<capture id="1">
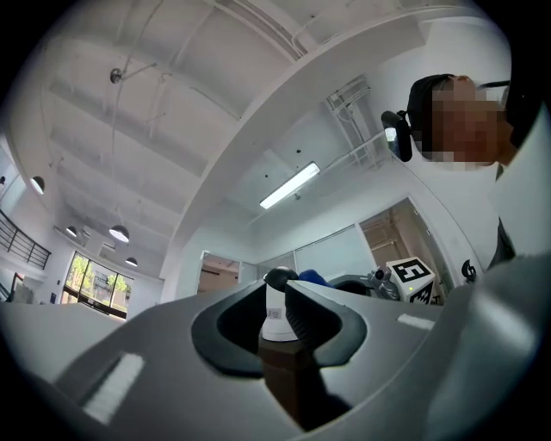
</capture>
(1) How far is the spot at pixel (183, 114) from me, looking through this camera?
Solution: 1.33 meters
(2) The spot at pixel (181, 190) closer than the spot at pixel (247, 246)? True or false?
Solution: true
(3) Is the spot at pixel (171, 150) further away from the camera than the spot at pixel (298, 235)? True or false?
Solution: false
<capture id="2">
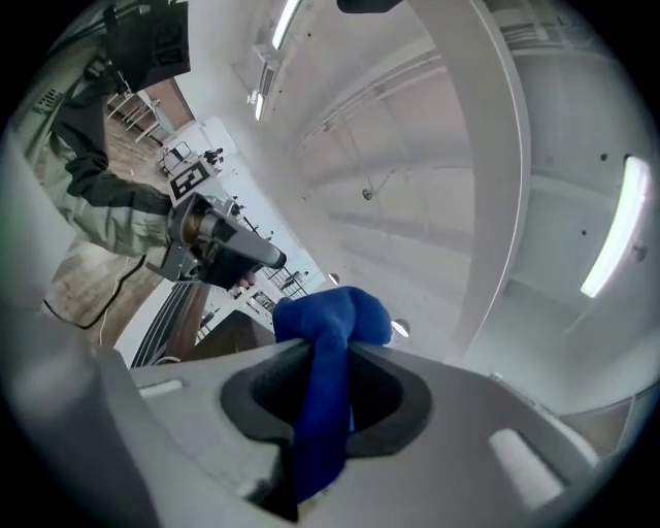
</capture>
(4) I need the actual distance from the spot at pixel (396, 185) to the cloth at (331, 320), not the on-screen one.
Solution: 2.71 meters
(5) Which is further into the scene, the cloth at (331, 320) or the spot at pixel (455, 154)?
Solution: the spot at pixel (455, 154)
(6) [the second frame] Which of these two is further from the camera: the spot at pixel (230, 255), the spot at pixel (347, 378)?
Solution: the spot at pixel (230, 255)
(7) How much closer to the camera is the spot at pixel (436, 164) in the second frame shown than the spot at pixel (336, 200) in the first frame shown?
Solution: 0.90 meters
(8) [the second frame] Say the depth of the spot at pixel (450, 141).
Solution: 1.27 meters
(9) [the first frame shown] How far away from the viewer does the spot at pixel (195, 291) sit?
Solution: 2.04 meters
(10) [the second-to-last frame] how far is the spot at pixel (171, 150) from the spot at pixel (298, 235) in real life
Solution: 2.87 meters
